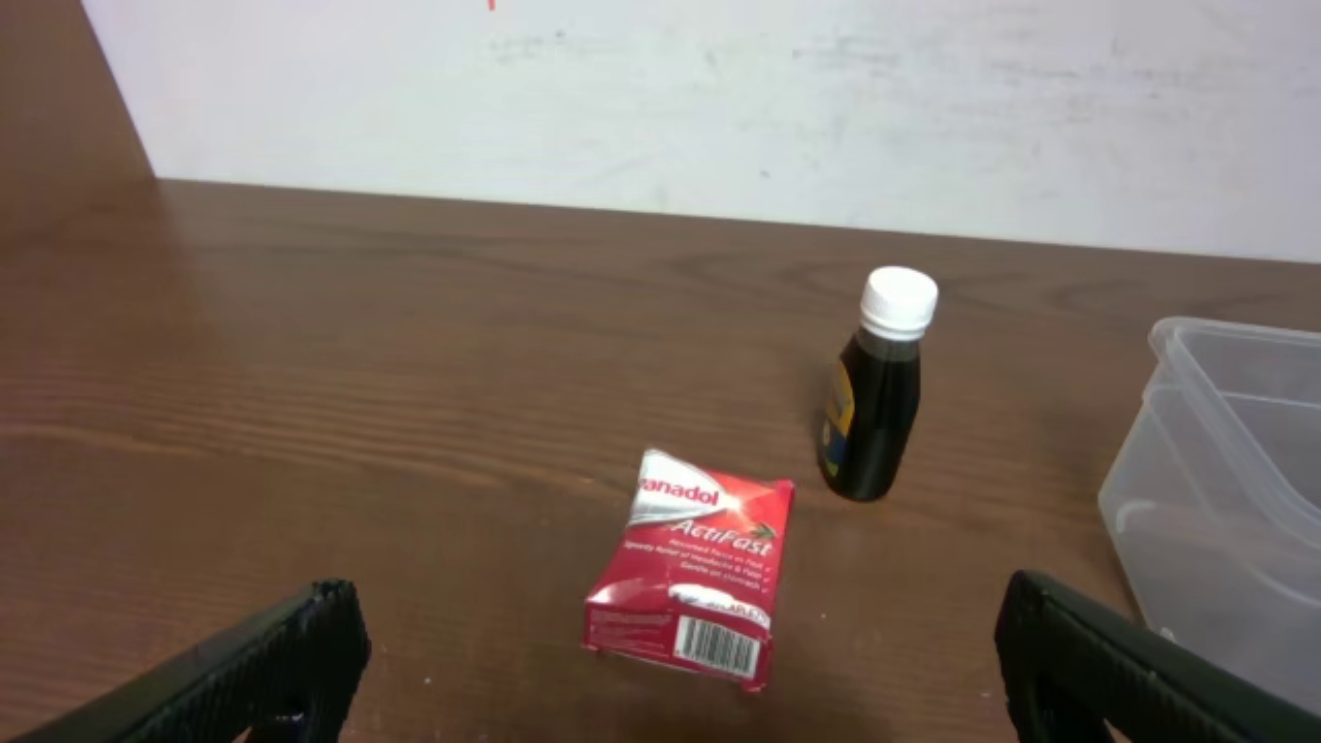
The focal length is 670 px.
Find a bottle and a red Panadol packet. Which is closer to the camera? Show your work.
Bottle: pixel (870, 415), depth ≈ 29.6 cm
Red Panadol packet: pixel (682, 601), depth ≈ 24.0 cm
Comparison: 24.0 < 29.6
Closer: red Panadol packet
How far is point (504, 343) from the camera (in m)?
0.43
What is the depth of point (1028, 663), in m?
0.09
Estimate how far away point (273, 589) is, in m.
0.28
